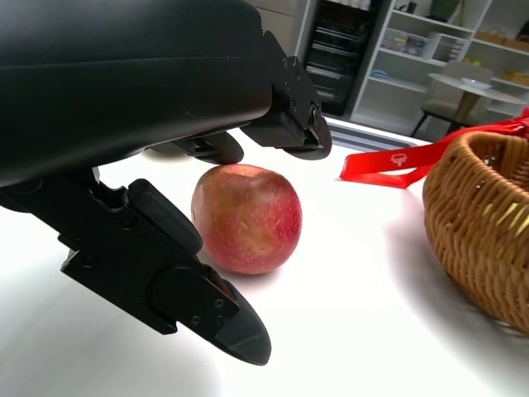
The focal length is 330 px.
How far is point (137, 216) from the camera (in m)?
0.087
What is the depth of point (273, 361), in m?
0.156
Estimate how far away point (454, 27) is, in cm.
335.7
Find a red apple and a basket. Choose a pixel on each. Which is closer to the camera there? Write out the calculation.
Red apple: pixel (245, 206), depth ≈ 16.0 cm
Basket: pixel (474, 193), depth ≈ 18.8 cm
Depths: 16.0 < 18.8
Answer: red apple
